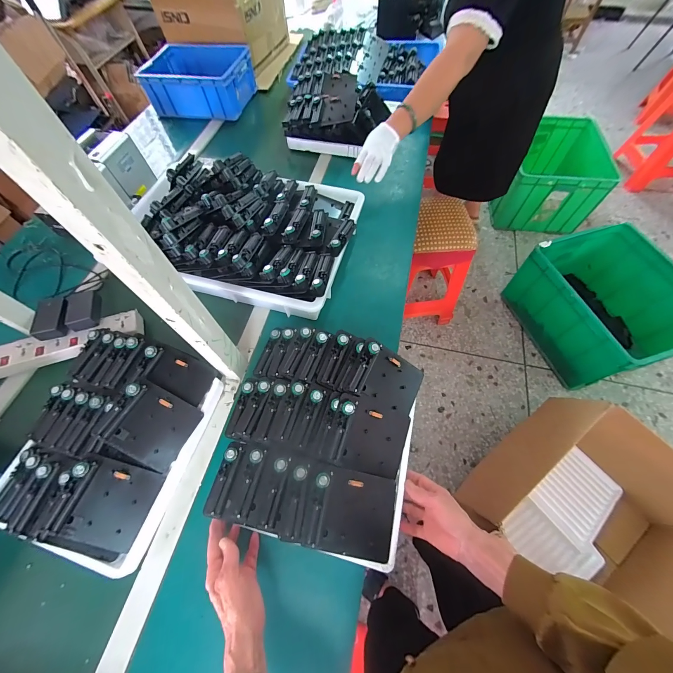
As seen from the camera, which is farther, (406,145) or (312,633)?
(406,145)

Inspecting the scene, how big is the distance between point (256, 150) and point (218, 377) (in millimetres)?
1153

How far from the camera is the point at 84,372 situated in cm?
55.7

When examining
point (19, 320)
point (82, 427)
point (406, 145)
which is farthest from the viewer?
point (406, 145)

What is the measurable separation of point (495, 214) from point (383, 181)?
1.40 metres

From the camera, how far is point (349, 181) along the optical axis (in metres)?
0.97

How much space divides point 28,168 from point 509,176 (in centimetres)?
157.5

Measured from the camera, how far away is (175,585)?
0.44 metres

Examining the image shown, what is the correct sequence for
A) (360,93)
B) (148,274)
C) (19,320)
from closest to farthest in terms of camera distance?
1. (148,274)
2. (19,320)
3. (360,93)

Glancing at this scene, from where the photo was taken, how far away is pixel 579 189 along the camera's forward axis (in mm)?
1619

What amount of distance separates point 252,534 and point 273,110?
5.147 ft

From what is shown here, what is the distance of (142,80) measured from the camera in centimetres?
102.9

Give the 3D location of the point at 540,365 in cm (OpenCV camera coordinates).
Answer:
(104.1, 14.6, 146.3)

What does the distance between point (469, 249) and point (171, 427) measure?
43.47 inches

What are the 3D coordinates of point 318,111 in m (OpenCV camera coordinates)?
(-0.055, -0.692, 0.882)

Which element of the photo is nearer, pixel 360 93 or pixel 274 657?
pixel 274 657

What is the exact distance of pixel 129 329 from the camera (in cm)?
61.8

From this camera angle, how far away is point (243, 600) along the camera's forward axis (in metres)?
0.36

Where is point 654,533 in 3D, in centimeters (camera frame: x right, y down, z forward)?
(111.2, 68.9, 100.4)

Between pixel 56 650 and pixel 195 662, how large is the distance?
7.78 inches

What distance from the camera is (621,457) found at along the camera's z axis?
1.01 meters

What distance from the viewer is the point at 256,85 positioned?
1.18 m

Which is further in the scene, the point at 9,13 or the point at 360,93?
the point at 9,13
